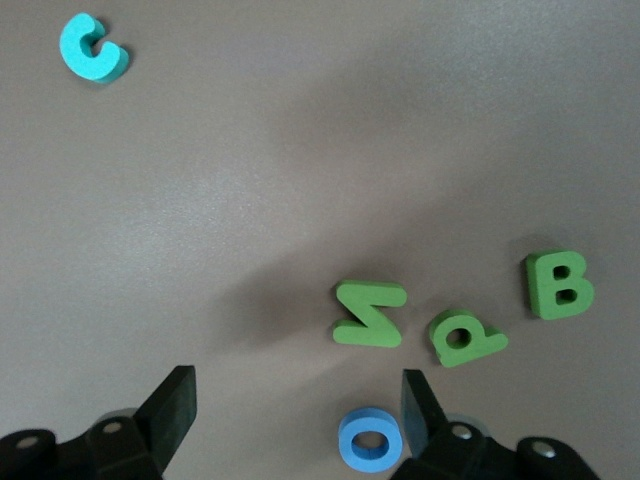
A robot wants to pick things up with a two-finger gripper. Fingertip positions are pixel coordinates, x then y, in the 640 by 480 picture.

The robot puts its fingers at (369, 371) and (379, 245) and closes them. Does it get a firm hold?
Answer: Yes

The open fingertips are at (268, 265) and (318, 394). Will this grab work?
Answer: No

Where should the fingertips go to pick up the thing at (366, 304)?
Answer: [[346, 241], [389, 374]]

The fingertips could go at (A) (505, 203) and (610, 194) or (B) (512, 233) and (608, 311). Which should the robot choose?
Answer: B

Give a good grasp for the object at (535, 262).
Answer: [[504, 290], [607, 271]]

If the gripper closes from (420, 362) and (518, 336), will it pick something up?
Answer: Yes

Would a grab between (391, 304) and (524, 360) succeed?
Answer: No

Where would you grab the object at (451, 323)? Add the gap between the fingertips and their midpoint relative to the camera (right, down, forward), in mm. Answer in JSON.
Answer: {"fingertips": [[448, 287], [477, 372]], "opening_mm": 47, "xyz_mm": [67, 41, 185]}

